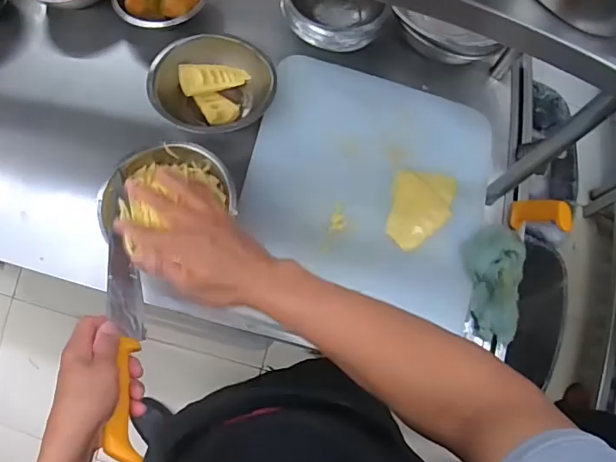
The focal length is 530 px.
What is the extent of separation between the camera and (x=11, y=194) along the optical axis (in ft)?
2.291

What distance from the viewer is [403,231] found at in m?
0.710

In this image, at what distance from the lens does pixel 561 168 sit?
1.249 metres

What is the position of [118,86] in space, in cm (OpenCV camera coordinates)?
(-28.3, -22.9, 75.9)

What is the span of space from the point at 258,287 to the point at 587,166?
1.768 meters

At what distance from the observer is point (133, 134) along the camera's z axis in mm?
738

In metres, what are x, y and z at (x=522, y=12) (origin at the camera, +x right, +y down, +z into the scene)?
(0.193, -0.187, 0.405)

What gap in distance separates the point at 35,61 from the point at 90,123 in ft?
0.565

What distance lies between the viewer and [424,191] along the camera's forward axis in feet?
2.400

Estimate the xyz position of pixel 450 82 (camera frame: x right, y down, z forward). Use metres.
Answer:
(0.254, -0.256, 0.876)

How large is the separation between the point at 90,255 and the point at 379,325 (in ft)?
1.405

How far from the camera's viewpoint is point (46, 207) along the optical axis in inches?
27.41

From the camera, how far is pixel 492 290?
706 millimetres

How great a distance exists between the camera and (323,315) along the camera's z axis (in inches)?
19.33

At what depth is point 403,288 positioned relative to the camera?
701 millimetres
